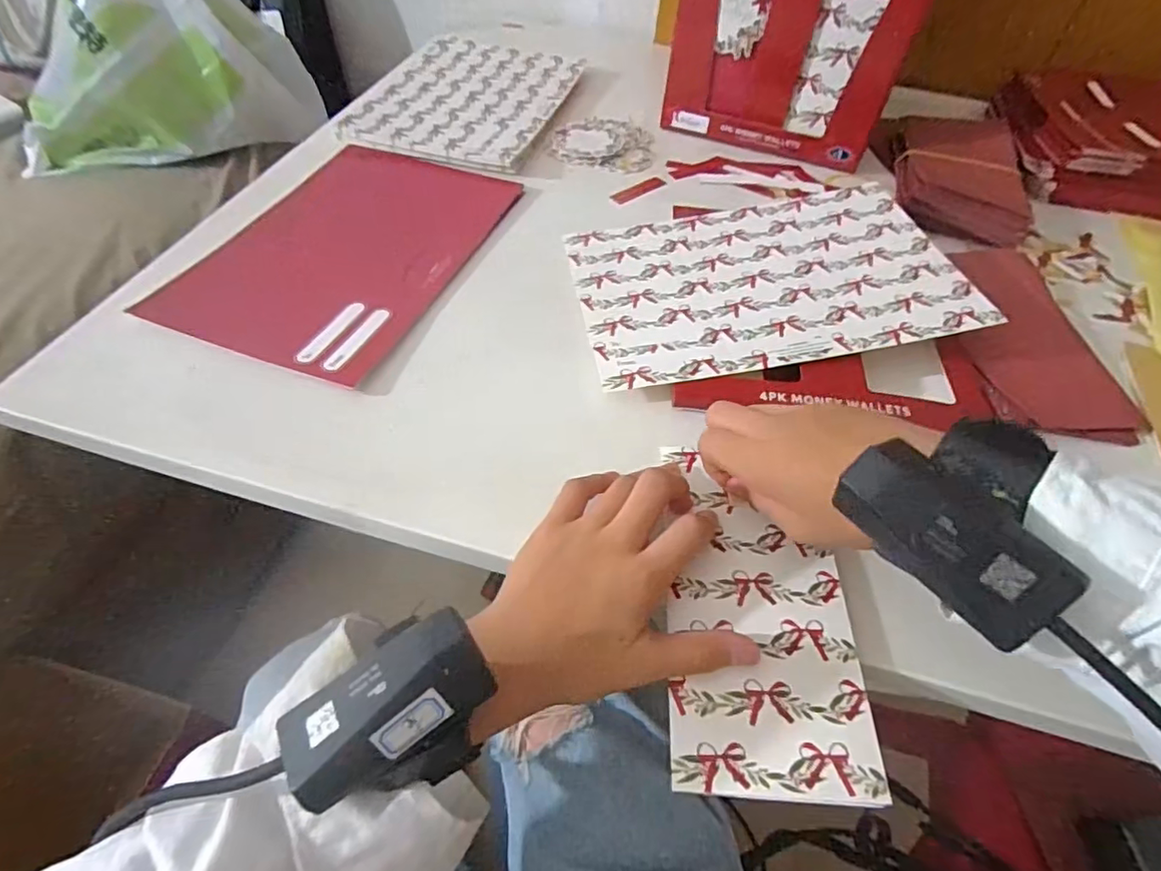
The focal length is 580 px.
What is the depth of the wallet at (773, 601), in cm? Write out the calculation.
Edges: (690, 448), (702, 795)
True size ~ 16.9 cm
Size in pixels = sqrt((702 - 690)**2 + (795 - 448)**2) = 347 px
Depth = focal length * true size / size in pixels = 580 * 16.9 / 347 = 28.2 cm
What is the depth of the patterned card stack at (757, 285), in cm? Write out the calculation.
Edges: (589, 346), (968, 279)
True size ~ 27.6 cm
Size in pixels = sqrt((968 - 589)**2 + (346 - 279)**2) = 385 px
Depth = focal length * true size / size in pixels = 580 * 27.6 / 385 = 41.6 cm
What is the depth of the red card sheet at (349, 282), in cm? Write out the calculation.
Edges: (128, 310), (523, 193)
True size ~ 31.2 cm
Size in pixels = sqrt((523 - 128)**2 + (310 - 193)**2) = 412 px
Depth = focal length * true size / size in pixels = 580 * 31.2 / 412 = 43.9 cm
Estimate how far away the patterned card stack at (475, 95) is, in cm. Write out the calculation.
Edges: (338, 135), (584, 62)
True size ~ 26.1 cm
Size in pixels = sqrt((584 - 338)**2 + (135 - 62)**2) = 257 px
Depth = focal length * true size / size in pixels = 580 * 26.1 / 257 = 58.9 cm
